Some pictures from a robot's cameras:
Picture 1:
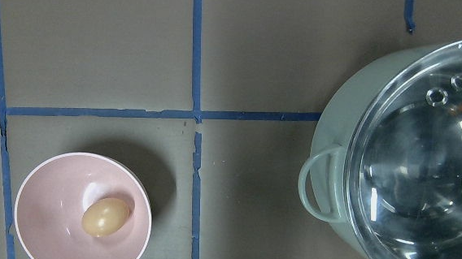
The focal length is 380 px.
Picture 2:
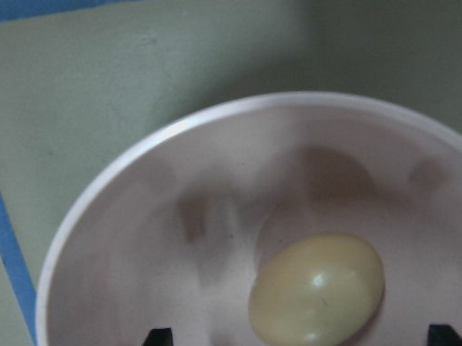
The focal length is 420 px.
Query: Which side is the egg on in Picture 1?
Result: Left
